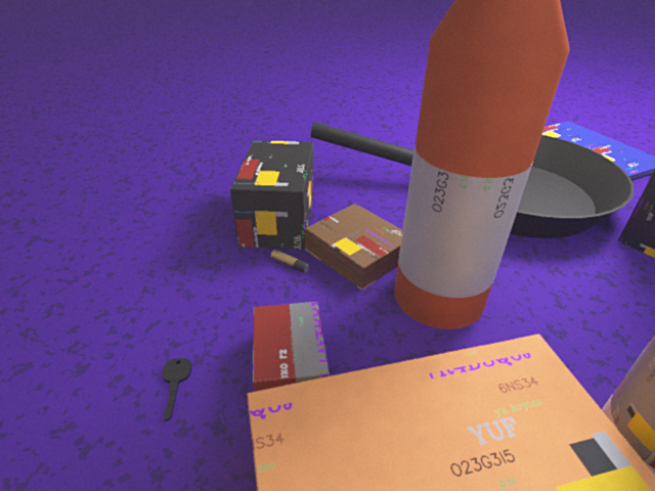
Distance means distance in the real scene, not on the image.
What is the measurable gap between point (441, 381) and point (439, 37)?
8.78 inches

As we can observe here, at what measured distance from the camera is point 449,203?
0.316 metres

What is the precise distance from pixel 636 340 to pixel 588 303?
0.164 feet

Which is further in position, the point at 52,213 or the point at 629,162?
the point at 629,162

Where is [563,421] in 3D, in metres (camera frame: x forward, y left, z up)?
(0.260, -0.143, -0.107)

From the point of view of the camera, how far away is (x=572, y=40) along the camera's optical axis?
4.361 ft

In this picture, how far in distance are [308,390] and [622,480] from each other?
0.595 ft

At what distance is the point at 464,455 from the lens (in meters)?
0.243

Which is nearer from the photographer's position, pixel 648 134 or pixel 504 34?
pixel 504 34

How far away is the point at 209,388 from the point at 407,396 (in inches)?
6.32

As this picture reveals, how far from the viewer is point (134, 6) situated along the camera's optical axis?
175.1 cm

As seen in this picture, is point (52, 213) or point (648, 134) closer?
point (52, 213)

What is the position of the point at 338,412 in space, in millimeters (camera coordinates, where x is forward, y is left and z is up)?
(264, -7, -103)

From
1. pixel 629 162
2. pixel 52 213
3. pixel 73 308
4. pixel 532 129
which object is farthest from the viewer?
pixel 629 162

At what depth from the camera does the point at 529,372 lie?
0.288 m

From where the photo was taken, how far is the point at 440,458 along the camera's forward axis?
24.2cm

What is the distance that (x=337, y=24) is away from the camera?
4.927 ft

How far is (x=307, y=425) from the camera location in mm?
257

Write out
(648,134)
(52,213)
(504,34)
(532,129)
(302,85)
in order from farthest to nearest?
1. (302,85)
2. (648,134)
3. (52,213)
4. (532,129)
5. (504,34)

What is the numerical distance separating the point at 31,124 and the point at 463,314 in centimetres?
80.2

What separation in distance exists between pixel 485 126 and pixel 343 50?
104.2 cm

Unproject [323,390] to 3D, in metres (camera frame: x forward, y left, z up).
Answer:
(0.276, 0.002, -0.093)

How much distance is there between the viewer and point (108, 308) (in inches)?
16.07
